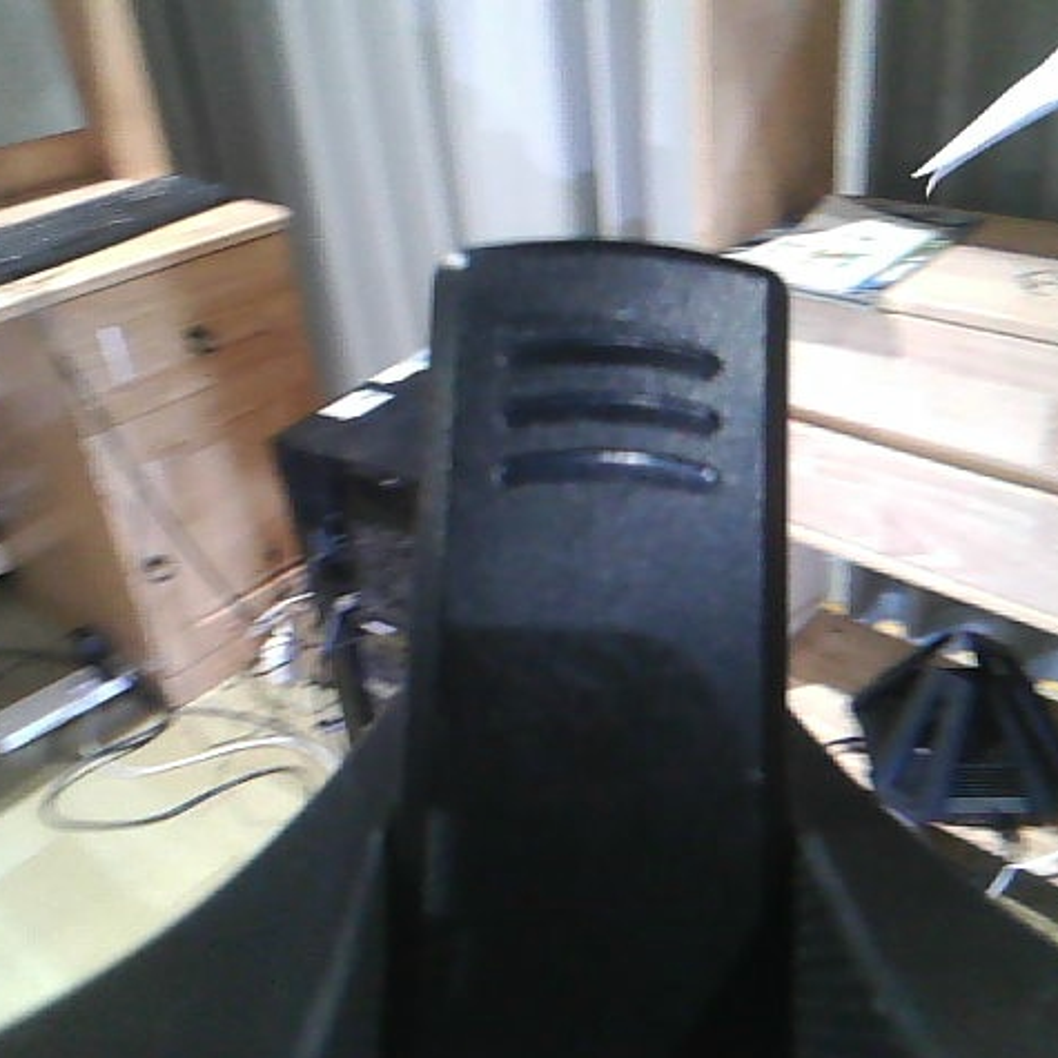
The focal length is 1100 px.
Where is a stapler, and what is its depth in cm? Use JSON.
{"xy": [600, 560], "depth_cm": 10.0}
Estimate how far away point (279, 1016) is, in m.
0.08
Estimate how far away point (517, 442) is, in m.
0.10
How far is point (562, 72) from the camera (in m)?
1.68
